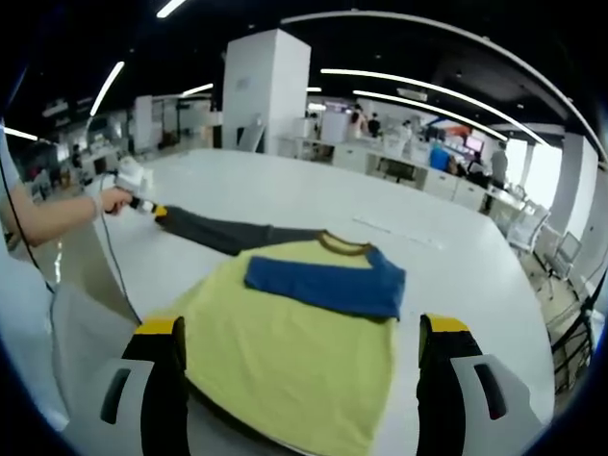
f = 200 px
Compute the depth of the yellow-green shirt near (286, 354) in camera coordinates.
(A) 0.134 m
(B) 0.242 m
B
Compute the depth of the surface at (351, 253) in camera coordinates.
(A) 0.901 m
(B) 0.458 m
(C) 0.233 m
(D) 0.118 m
B
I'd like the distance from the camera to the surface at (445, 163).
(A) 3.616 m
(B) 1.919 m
B
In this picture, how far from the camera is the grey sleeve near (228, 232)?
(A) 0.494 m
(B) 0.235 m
A
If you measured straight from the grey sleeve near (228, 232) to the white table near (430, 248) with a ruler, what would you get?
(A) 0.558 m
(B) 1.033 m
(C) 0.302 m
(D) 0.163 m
A
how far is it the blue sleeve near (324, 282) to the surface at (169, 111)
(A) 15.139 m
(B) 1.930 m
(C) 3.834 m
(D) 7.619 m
D
